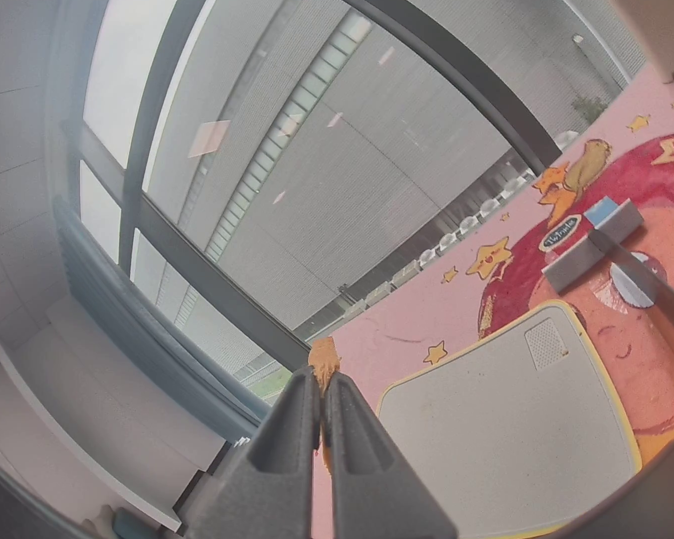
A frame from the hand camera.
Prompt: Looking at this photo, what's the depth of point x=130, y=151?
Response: 41.6in, roughly.

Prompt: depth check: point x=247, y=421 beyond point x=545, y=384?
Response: Yes

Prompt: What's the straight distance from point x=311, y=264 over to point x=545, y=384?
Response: Roughly 40.0in.

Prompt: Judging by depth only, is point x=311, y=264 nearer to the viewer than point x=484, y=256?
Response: No

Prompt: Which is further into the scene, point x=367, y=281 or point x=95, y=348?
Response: I'd go with point x=95, y=348.

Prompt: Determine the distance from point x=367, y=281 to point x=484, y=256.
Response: Roughly 28.5in.

